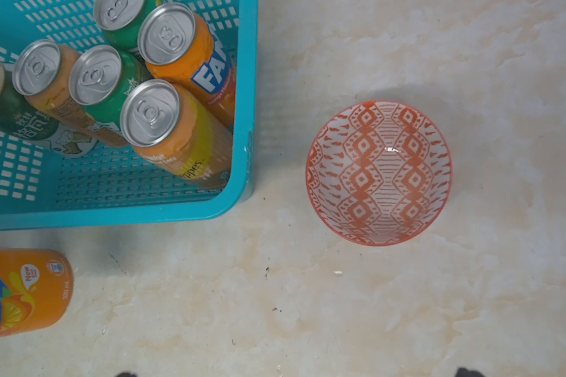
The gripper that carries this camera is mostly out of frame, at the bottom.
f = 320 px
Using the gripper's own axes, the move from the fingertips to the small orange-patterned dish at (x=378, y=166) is 0.072 metres right, 0.030 metres down and 0.221 metres forward.
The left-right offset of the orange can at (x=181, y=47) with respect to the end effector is 0.098 metres left.
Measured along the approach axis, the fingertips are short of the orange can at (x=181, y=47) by 0.218 metres.
